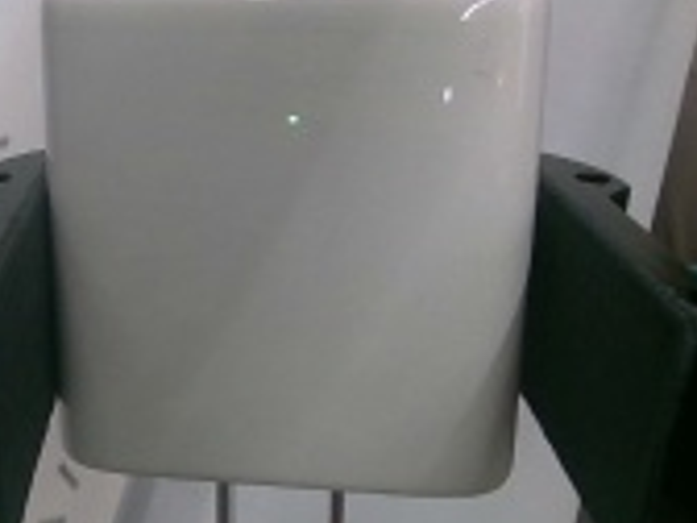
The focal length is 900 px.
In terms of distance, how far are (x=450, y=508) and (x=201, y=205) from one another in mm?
216

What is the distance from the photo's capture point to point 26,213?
89mm

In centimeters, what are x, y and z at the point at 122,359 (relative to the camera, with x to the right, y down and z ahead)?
(-2.5, 1.1, 9.6)

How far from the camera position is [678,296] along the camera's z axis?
0.081 meters

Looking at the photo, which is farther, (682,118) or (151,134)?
(682,118)

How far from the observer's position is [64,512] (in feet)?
0.801

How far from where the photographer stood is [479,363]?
0.096 metres

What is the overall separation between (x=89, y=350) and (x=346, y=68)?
0.041 metres

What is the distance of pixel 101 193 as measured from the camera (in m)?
0.091

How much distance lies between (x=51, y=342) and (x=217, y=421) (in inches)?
0.80

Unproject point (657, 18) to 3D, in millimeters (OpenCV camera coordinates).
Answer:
(102, -82, 318)

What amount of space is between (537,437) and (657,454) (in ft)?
0.714

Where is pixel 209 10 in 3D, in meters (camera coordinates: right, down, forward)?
(-0.014, -0.025, 0.087)

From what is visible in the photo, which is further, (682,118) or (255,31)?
(682,118)

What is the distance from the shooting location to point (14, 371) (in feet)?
0.272

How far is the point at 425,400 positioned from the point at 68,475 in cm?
17.8

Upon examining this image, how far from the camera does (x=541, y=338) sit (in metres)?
0.102

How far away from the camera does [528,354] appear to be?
10.5 centimetres

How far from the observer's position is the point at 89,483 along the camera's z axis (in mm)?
246

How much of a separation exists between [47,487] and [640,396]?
200mm
